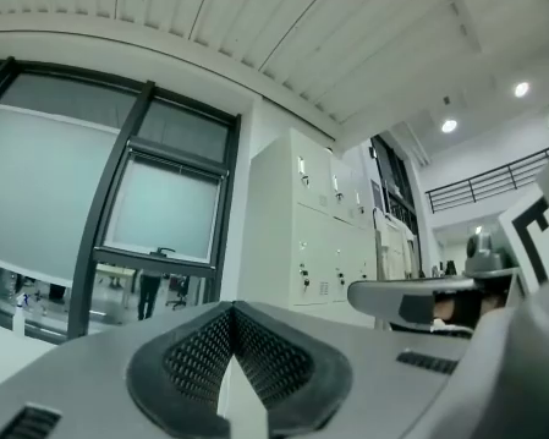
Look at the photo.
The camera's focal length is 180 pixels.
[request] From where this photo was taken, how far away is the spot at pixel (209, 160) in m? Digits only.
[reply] 1.41
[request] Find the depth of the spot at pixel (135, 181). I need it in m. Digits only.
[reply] 1.08
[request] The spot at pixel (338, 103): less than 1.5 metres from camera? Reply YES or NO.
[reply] NO
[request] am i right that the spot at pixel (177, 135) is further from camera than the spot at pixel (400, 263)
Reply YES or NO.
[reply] NO
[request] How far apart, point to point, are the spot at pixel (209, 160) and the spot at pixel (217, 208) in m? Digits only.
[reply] 0.41
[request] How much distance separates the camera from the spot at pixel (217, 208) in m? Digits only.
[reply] 1.41
